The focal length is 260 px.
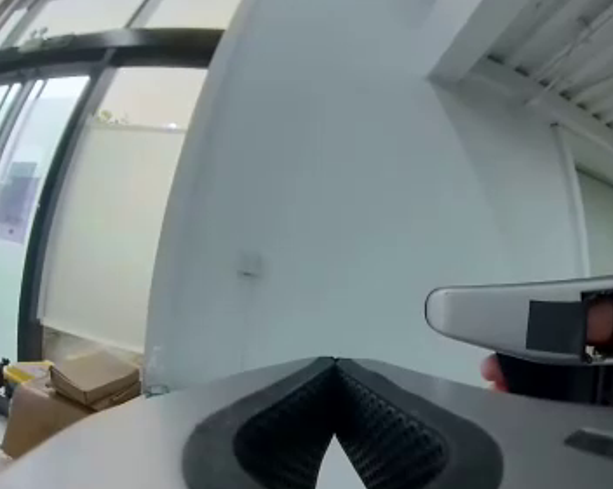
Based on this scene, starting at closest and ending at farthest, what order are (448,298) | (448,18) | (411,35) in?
1. (448,298)
2. (448,18)
3. (411,35)

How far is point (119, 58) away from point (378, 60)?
173.5cm

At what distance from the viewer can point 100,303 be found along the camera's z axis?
4.018 ft

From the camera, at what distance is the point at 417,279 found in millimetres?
1039

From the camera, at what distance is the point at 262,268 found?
99.8 centimetres

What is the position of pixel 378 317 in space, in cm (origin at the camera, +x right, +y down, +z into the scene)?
(28.3, 29.3, 99.9)

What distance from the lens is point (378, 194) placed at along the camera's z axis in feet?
3.552

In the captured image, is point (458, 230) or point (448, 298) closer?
point (448, 298)

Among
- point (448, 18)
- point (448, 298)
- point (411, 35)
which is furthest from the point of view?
point (411, 35)

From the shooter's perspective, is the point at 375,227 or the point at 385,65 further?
the point at 385,65

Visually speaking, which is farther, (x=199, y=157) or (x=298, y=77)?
(x=298, y=77)

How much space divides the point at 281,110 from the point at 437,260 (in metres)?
0.971

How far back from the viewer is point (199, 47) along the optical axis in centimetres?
137.6

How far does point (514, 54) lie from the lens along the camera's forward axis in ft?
3.564

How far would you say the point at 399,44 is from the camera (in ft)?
4.077

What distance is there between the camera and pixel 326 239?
1037 mm

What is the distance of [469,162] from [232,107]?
1190mm

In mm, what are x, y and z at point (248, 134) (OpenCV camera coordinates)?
(-257, -472, 1075)

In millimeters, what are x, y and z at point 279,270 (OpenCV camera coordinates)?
(-104, 100, 1004)

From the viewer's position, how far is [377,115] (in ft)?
3.753

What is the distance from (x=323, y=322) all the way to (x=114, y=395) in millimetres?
764

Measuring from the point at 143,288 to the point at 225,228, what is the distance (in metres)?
0.643

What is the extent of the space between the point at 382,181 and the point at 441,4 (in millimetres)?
1163
